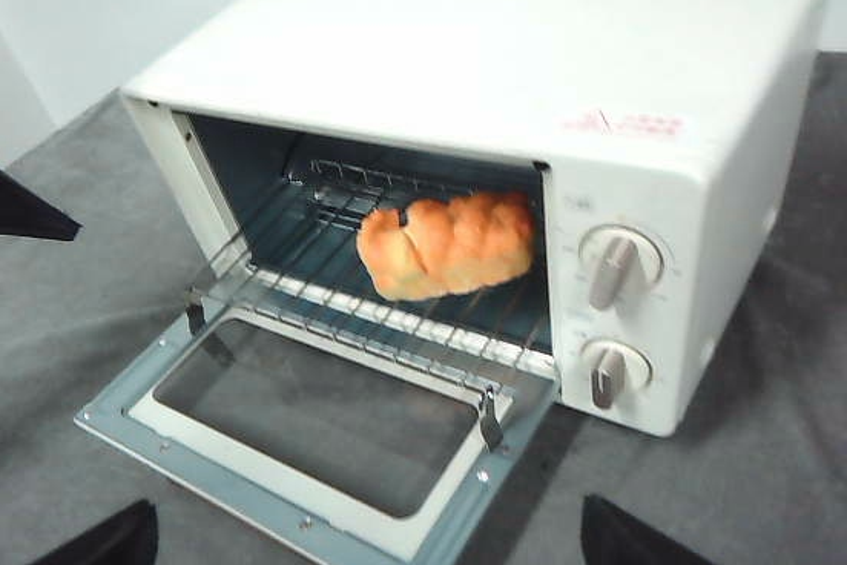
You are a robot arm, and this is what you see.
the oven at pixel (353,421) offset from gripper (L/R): 0.4 inches to the left
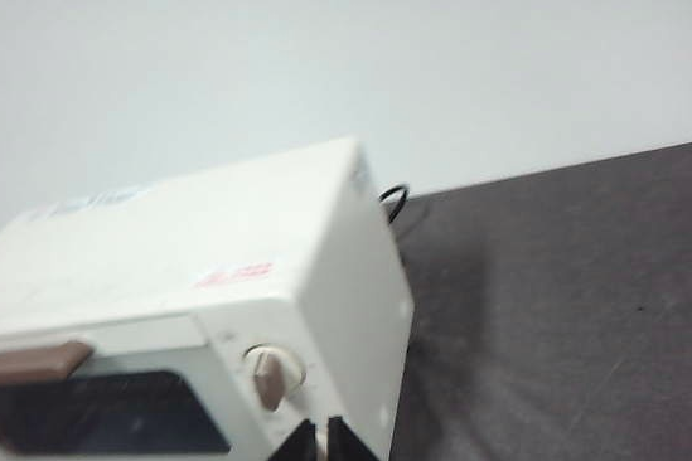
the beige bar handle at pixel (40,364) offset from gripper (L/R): 6.5 inches to the left
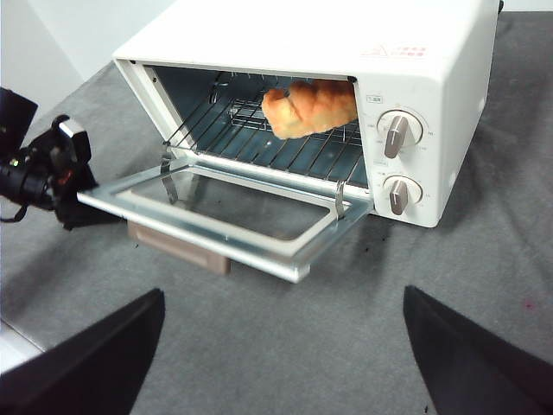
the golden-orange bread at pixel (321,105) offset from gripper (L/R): 1.4 inches to the right
